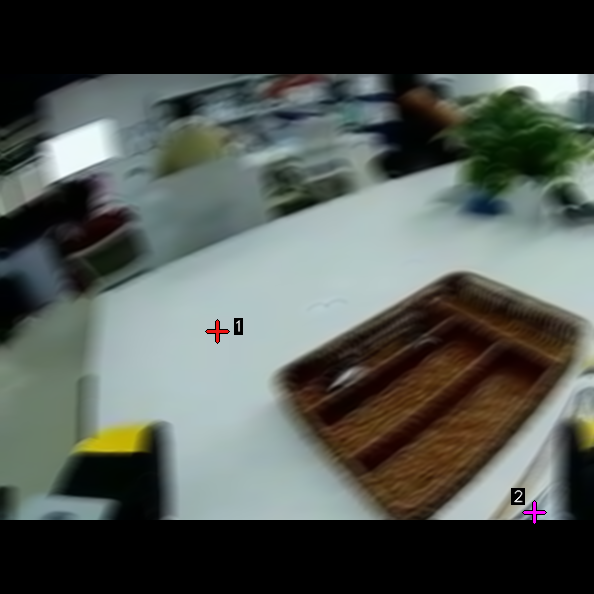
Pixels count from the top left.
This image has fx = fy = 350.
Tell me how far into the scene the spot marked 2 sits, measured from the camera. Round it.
24 cm.
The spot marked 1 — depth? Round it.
67 cm.
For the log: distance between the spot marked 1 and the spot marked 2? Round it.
59 cm.
